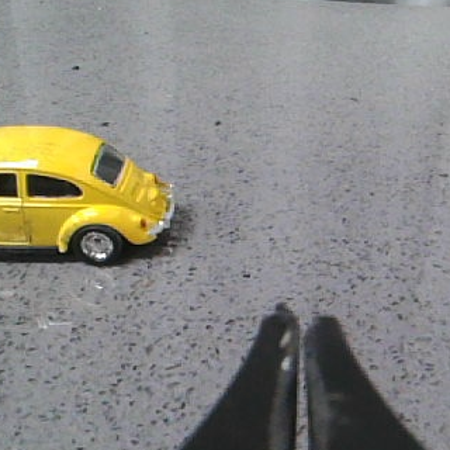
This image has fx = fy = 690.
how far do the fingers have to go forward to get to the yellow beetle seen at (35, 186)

13.3 cm

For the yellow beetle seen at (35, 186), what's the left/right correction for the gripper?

left 9.4 cm

